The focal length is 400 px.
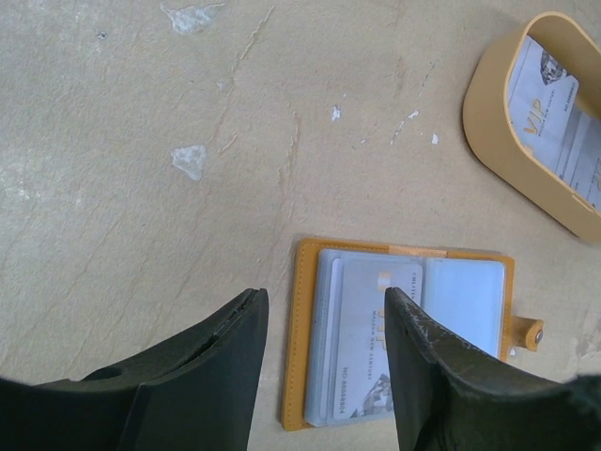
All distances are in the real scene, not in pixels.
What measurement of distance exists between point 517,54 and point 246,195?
0.581 ft

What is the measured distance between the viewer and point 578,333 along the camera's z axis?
302mm

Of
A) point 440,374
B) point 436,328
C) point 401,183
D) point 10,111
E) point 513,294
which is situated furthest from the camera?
point 513,294

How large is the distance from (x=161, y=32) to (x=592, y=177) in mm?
314

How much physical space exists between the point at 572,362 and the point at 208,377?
1.081 feet

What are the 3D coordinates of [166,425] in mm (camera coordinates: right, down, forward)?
(-21, 31, 65)

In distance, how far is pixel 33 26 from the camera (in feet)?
0.606

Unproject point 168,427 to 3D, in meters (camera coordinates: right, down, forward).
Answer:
(-0.021, 0.032, 0.066)

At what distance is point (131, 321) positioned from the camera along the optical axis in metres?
0.195

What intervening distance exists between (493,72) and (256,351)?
21.6 cm

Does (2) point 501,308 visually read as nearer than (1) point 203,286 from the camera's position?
No

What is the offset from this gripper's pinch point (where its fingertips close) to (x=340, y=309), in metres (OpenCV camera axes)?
(0.012, 0.018, 0.066)

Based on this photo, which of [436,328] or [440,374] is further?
[436,328]

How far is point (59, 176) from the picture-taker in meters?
0.187

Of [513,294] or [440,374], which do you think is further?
[513,294]

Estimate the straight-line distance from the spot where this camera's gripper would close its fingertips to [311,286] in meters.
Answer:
0.072

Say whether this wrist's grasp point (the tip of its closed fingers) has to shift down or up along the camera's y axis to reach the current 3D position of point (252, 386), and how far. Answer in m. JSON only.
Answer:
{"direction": "down", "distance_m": 0.022}

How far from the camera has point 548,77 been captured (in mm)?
261

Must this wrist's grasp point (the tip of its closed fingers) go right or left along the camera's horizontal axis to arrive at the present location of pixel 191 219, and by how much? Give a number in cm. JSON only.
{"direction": "left", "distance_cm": 6.2}

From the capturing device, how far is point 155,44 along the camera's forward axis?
0.200 m

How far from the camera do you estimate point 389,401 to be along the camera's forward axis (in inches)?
8.87

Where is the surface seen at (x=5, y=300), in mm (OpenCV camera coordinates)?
(-121, 31, 180)

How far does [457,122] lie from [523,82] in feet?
0.167

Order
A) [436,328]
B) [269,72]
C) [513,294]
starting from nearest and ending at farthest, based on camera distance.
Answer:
[436,328], [269,72], [513,294]

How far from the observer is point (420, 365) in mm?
80

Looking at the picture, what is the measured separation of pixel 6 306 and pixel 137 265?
51mm

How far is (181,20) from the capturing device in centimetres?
20.5
